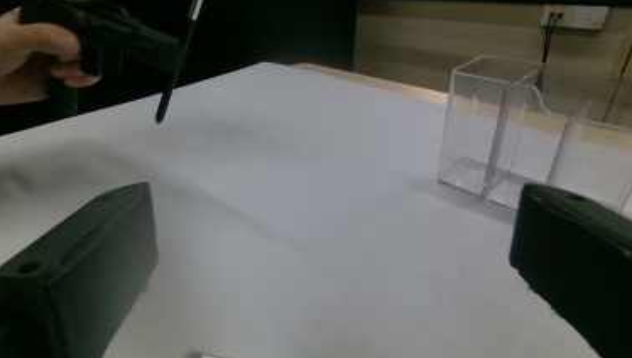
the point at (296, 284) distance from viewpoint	9.5 in
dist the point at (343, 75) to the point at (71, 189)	19.7 in
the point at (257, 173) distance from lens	14.2 in
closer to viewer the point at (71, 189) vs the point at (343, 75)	The point at (71, 189)
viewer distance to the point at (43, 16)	10.6 in
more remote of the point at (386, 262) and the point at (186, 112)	The point at (186, 112)
